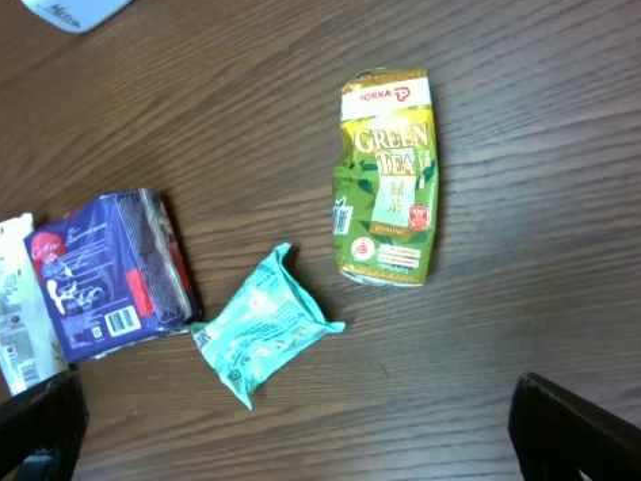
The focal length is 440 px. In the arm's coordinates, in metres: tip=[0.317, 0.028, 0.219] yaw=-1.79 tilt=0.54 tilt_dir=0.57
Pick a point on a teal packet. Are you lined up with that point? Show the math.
Teal packet: pixel (270, 323)
Going straight down, the gripper lands at: (418, 275)
Error right in the picture: about -0.106 m
Error up in the picture: about -0.042 m
Picture right, in the arm's axes = (cos(yaw), sin(yaw)) = (cos(-1.79), sin(-1.79)) = (-0.217, -0.976)
Picture up, in the arm's axes = (-sin(yaw), cos(yaw)) = (0.976, -0.217)
Move = error right * picture right + error up * picture up = -0.106 * (-0.217, -0.976) + (-0.042) * (0.976, -0.217) = (-0.018, 0.113) m
Target = tip + move = (0.317, 0.028) + (-0.018, 0.113) = (0.299, 0.141) m
Length of the move = sqrt((-0.018)^2 + 0.113^2) = 0.114 m
Lined up (within 0.02 m)? 0.114 >= 0.02, so no
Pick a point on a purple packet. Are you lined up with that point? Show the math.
Purple packet: pixel (105, 256)
Going straight down, the gripper lands at: (418, 275)
Error right in the picture: about -0.238 m
Error up in the picture: about 0.003 m
Picture right, in the arm's axes = (cos(yaw), sin(yaw)) = (cos(-1.79), sin(-1.79)) = (-0.217, -0.976)
Picture up, in the arm's axes = (-sin(yaw), cos(yaw)) = (0.976, -0.217)
Move = error right * picture right + error up * picture up = -0.238 * (-0.217, -0.976) + 0.003 * (0.976, -0.217) = (0.055, 0.232) m
Target = tip + move = (0.317, 0.028) + (0.055, 0.232) = (0.372, 0.260) m
Length of the move = sqrt(0.055^2 + 0.232^2) = 0.238 m
Lined up (within 0.02 m)? 0.238 >= 0.02, so no
